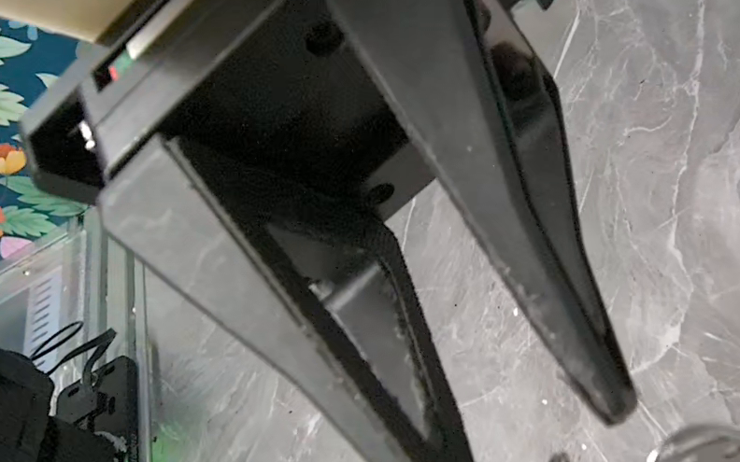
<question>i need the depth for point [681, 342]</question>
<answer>Estimated at 14.9 inches.</answer>
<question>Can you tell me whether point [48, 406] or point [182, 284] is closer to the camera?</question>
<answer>Point [182, 284] is nearer.</answer>
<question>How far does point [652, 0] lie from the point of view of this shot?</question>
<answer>That's 21.7 inches.</answer>
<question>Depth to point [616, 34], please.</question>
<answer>About 21.7 inches.</answer>
